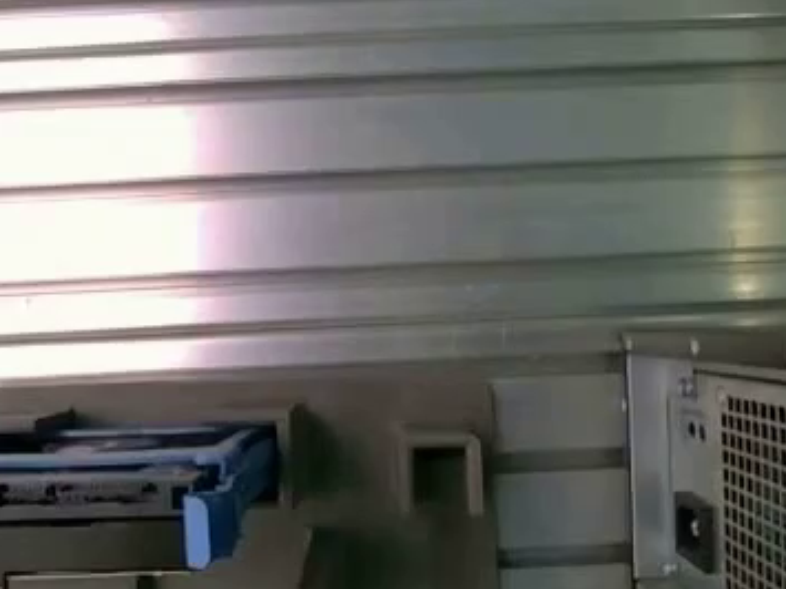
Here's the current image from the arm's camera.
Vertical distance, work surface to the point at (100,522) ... 15.5 cm.
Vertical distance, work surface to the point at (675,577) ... 2.2 cm.
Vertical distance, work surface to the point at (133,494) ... 15.4 cm.
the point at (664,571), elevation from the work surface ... 1.6 cm.
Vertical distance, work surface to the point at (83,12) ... 0.0 cm.
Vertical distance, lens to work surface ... 36.4 cm.
